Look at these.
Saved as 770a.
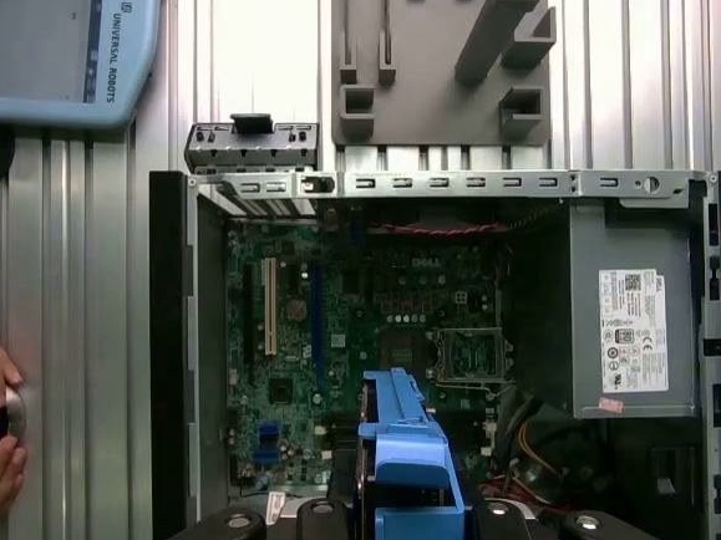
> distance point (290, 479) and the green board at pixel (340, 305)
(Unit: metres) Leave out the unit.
0.163
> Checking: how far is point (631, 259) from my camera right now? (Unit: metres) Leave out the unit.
0.308
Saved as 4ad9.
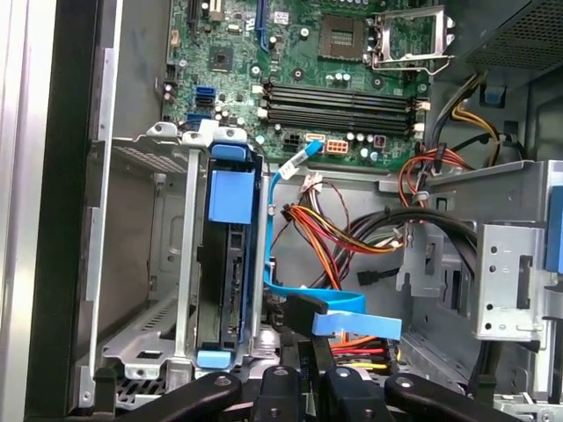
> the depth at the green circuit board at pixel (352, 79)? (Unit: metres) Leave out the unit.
0.322
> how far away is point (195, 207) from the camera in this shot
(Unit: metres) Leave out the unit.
0.181
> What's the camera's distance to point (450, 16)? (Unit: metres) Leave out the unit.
0.307
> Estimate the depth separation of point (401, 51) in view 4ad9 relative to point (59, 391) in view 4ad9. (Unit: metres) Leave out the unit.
0.167
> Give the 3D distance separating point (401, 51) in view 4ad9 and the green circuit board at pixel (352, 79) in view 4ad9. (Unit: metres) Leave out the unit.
0.054
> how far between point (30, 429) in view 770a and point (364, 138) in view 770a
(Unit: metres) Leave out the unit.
0.416
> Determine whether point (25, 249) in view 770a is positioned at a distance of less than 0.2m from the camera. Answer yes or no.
No
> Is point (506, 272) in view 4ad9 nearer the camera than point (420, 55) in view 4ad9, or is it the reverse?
point (506, 272) in view 4ad9
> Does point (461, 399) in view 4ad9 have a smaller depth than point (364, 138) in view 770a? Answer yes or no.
Yes
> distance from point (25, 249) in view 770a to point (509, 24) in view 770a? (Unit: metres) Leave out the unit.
0.465
